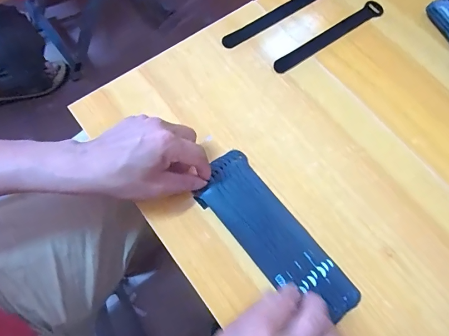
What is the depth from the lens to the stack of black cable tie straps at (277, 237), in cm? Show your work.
Edge pixels: (211, 166), (342, 319)
Real size parallel to the image plane ≈ 21.5 cm
Size in pixels = √((342 - 211)² + (319 - 166)²) = 201 px
Focal length ≈ 350 px
Depth = focal length · real size / size in pixels = 350 · 21.5 / 201 = 37.4 cm
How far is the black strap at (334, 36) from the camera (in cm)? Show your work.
Edge pixels: (273, 68), (380, 5)
Real size parallel to the image plane ≈ 17.2 cm
Size in pixels = √((380 - 273)² + (68 - 5)²) = 124 px
Depth = focal length · real size / size in pixels = 350 · 17.2 / 124 = 48.5 cm
